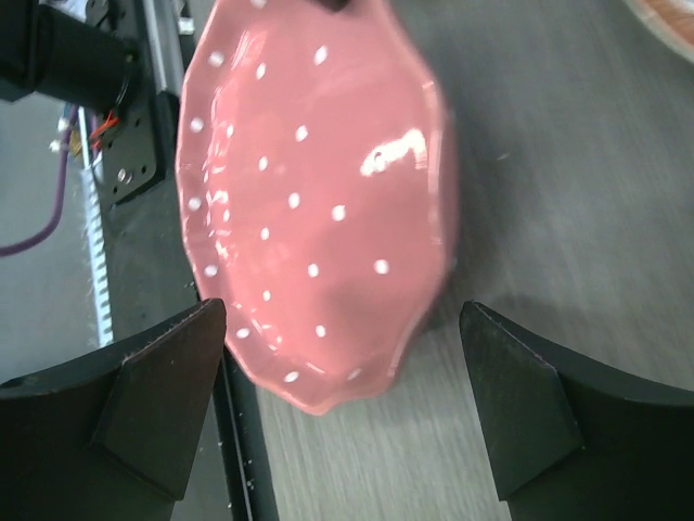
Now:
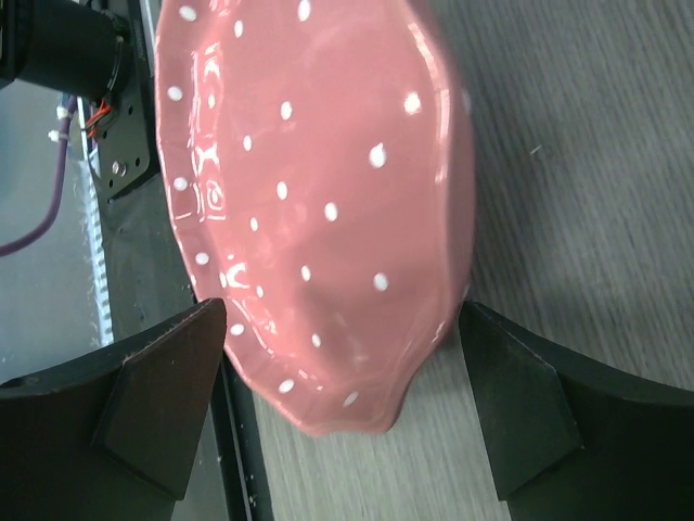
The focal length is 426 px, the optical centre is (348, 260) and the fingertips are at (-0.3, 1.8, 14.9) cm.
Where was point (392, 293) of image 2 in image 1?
[391, 279]
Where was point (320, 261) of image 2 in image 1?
[327, 257]
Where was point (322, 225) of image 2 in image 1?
[330, 224]
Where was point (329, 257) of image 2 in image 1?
[335, 253]
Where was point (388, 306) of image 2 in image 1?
[389, 291]
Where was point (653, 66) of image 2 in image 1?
[593, 92]
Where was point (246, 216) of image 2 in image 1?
[258, 227]
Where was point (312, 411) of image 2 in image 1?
[317, 394]
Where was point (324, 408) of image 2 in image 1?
[328, 389]
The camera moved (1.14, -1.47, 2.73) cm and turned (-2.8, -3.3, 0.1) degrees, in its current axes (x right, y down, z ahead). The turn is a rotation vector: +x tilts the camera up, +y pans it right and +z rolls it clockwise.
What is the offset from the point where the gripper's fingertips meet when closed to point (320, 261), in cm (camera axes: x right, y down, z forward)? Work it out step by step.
Match in image 1: (327, 257)
Lens distortion: small
Without the rotation = (327, 257) rotated by (2.8, 3.3, -0.1) degrees = (352, 236)
Shift in x = 352 - 320 = 32 px
Pixels from centre = 352 - 348 = 4 px
Depth = (focal length * move right - pixels from centre * move ahead) / shift = (426 * 1.14 - 4 * 2.73) / 32 = (485.64 - 10.92) / 32 = 474.72 / 32 = 14.8 cm
Right of the camera = (x - centre x) * depth / focal length = (320 - 348) * 14.8 / 426 = -1.0 cm
Down from the camera = (y - centre y) * depth / focal length = (261 - 260) * 14.8 / 426 = 0.0 cm
From the fingertips = (right, down, depth) - fingertips = (-1.0, 0.0, 14.8) - (-0.3, 1.8, 14.9) = (-0.7, -1.8, -0.1) cm
If I closed now, would that point be between the fingertips? maybe
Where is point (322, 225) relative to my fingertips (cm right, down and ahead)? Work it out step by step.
Match in image 1: (330, 224)
Lens distortion: small
Without the rotation = (330, 224) rotated by (2.8, 3.3, -0.1) degrees = (354, 203)
Shift in x = 354 - 322 = 32 px
Pixels from centre = 354 - 348 = 6 px
Depth = (focal length * move right - pixels from centre * move ahead) / shift = (426 * 1.14 - 6 * 2.73) / 32 = (485.64 - 16.38) / 32 = 469.26 / 32 = 14.7 cm
Right of the camera = (x - centre x) * depth / focal length = (322 - 348) * 14.7 / 426 = -0.9 cm
Down from the camera = (y - centre y) * depth / focal length = (225 - 260) * 14.7 / 426 = -1.2 cm
From the fingertips = (right, down, depth) - fingertips = (-0.9, -1.2, 14.7) - (-0.3, 1.8, 14.9) = (-0.6, -3.0, -0.2) cm
If I closed now, would that point be between the fingertips? no
